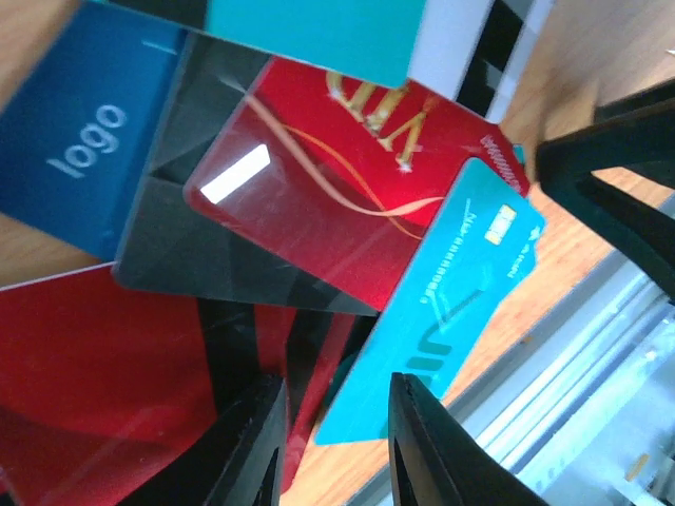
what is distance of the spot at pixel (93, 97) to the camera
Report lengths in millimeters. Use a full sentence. The camera is separated from the spot at pixel (93, 97) by 55 mm.
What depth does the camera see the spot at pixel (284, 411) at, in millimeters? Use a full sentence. The distance between the lens and the spot at pixel (284, 411) is 95 mm.
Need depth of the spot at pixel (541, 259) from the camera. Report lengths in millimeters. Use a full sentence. Relative to the camera, the spot at pixel (541, 259) sits at a depth of 146 mm.
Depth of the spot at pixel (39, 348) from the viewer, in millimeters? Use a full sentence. The camera depth at the spot at pixel (39, 348) is 66 mm.
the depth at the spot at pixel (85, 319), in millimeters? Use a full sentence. The z-distance from the camera to the spot at pixel (85, 319) is 67 mm.
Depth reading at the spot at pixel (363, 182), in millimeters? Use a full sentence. The distance from the camera to the spot at pixel (363, 182) is 84 mm.
